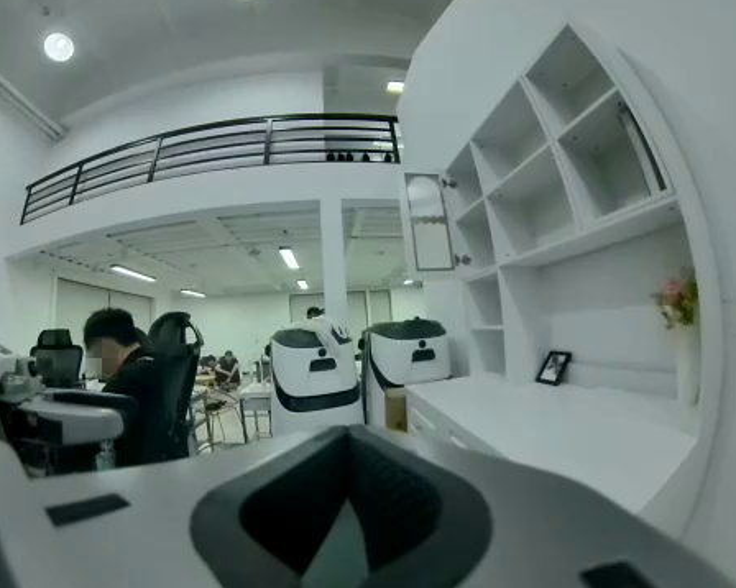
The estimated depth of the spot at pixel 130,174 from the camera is 2.27 m.
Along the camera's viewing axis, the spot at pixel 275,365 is 1.45 m out.
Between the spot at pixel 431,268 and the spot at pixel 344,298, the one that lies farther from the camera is the spot at pixel 344,298.
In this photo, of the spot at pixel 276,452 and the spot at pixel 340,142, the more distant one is the spot at pixel 340,142.
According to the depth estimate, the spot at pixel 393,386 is 1.53 m from the camera.
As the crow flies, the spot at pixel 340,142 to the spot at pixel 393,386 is 2.81 m.
